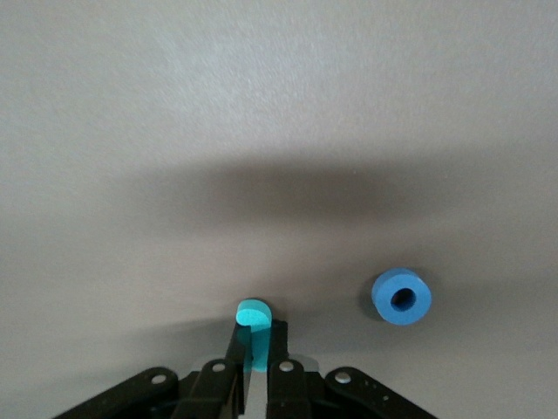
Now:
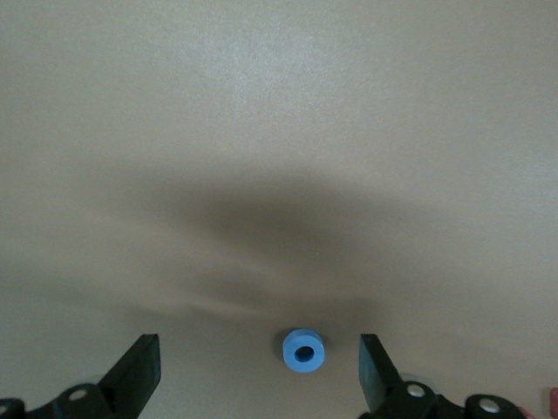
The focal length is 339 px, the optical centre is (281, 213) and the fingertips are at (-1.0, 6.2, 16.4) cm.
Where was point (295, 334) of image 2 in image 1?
[380, 281]
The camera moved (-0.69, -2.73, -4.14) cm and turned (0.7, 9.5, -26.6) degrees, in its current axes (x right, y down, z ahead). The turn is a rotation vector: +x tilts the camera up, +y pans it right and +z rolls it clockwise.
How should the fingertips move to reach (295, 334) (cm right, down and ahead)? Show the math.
Same point in image 1: (380, 281)
Lens distortion: small
Without the rotation = (380, 281) rotated by (-0.7, -9.5, 26.6) degrees = (283, 307)
Shift in y = 307 - 334 = -27 px
Pixels from centre = 307 - 213 = 94 px
Depth = (focal length * move down - pixels from centre * move ahead) / shift = (339 * (-2.73) - 94 * (-4.14)) / (-27) = (-925.47 - (-389.16)) / (-27) = -536.31 / (-27) = 19.9 cm
Right of the camera = (x - centre x) * depth / focal length = (295 - 281) * 19.9 / 339 = 0.8 cm
Down from the camera = (y - centre y) * depth / focal length = (334 - 213) * 19.9 / 339 = 7.1 cm
Offset = (right, down, depth) - fingertips = (0.8, 7.1, 19.9) - (-1.0, 6.2, 16.4) = (1.8, 0.9, 3.5) cm
Between the fingers? no
